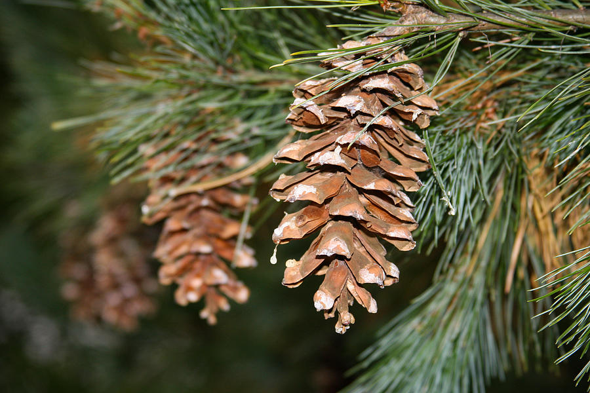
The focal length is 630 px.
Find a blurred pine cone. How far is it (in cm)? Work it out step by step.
Pixel: (198, 230)
Endpoints: (184, 143), (216, 321)
Span in pixels = √((216 - 184)² + (321 - 143)²) = 181 px
Actual span ≈ 10.6 cm
Distance from the camera = focal length · actual span / span in pixels = 630 · 10.6 / 181 = 36.9 cm
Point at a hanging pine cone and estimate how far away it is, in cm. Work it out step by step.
Pixel: (354, 177)
Endpoints: (335, 329), (375, 38)
Span in pixels = √((375 - 335)² + (329 - 38)²) = 294 px
Actual span ≈ 12.4 cm
Distance from the camera = focal length · actual span / span in pixels = 630 · 12.4 / 294 = 26.6 cm
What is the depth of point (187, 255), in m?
0.372
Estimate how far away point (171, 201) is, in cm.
36.9
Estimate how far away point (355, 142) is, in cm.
26.2
